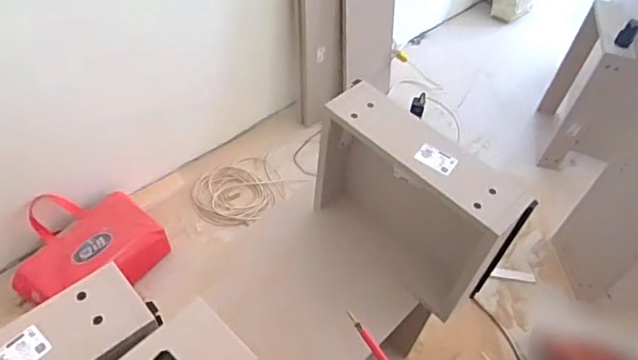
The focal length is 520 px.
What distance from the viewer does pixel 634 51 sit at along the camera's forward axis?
1966 millimetres

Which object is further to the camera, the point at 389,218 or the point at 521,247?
the point at 521,247

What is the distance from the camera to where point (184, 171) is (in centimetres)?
194.8

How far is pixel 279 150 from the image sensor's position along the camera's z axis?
208.4cm

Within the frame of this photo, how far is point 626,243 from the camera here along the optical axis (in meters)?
1.587

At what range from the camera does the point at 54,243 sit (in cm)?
161.2

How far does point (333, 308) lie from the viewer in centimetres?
108.6

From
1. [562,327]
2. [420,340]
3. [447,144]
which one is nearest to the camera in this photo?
[447,144]

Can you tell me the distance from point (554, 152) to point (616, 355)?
0.935m

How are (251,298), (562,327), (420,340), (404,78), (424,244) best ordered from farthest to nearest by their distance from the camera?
(404,78), (562,327), (420,340), (251,298), (424,244)

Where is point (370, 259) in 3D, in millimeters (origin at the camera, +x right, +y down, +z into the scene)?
(106, 162, 1060)

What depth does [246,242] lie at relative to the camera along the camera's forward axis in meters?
1.118

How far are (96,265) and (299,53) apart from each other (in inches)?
42.03

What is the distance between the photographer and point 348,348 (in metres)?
1.072

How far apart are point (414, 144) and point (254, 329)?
1.783 feet

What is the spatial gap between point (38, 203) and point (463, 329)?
1396mm

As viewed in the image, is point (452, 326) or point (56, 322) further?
point (452, 326)

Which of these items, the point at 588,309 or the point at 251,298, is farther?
the point at 588,309

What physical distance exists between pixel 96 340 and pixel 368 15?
176.7cm

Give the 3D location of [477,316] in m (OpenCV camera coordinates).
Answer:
(0.507, 0.438, 1.660)

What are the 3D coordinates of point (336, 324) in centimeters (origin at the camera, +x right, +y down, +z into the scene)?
(3.6, 30.1, 108.4)

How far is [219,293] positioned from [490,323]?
0.949 meters

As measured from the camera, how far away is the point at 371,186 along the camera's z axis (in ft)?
3.424
